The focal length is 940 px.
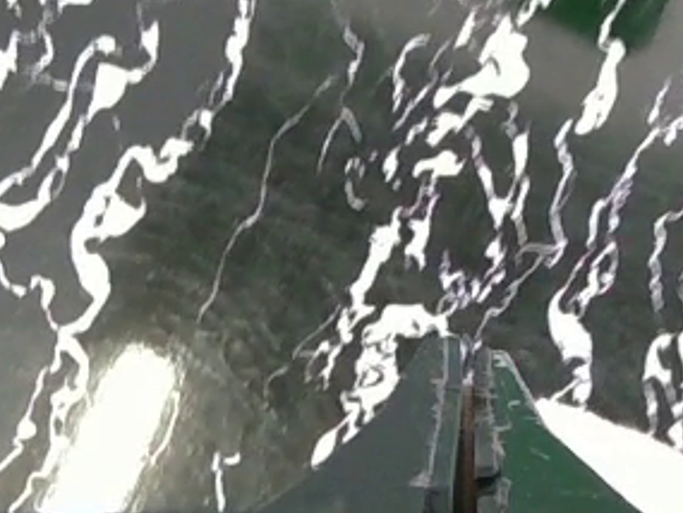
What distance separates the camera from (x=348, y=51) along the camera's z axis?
0.458 metres

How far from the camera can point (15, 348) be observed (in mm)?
425

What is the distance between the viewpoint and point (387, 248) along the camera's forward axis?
443 millimetres

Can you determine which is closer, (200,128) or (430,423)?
(430,423)

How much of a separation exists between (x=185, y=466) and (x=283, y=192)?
12.9cm

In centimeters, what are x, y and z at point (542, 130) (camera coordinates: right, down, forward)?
(10.1, -6.3, 45.8)

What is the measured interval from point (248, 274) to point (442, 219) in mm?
94

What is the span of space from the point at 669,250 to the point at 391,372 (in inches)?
14.42

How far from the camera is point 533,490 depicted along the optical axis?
8.5cm

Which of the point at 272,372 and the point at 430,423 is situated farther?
the point at 272,372

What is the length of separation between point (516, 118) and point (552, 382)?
0.357 m

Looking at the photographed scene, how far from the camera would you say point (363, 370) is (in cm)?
43.3

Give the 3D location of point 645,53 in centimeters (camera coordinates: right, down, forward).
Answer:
(15.9, -10.6, 46.9)

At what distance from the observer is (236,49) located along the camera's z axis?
0.454m

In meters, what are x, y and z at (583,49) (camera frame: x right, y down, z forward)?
(0.124, -0.107, 0.467)

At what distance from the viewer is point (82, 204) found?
43.7 centimetres

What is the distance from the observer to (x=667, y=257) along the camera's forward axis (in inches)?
17.80

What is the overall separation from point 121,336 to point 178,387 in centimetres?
3.3

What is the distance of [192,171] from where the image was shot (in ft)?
1.453

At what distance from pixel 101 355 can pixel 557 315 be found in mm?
208
